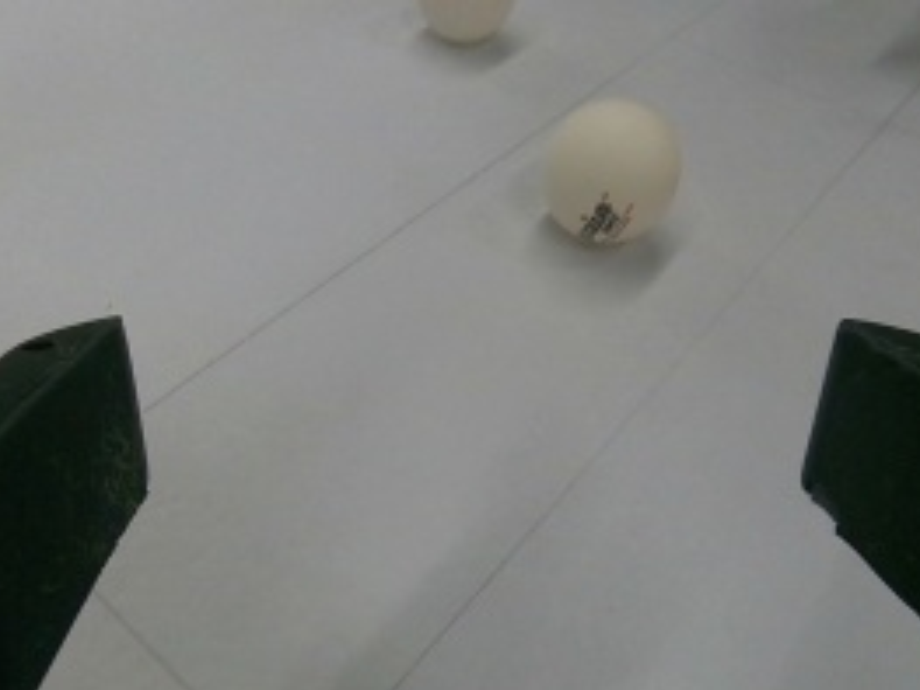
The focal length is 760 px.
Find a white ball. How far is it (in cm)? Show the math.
Position in the image: (613, 162)
Edges: (613, 103), (613, 243)
Apparent size = 243 - 103 = 140 px
Actual size: about 3.8 cm
Depth = focal length * actual size / apparent size = 760 * 3.8 / 140 = 20.6 cm
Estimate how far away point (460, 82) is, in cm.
29.0
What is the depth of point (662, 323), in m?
0.214
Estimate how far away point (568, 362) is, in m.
0.203
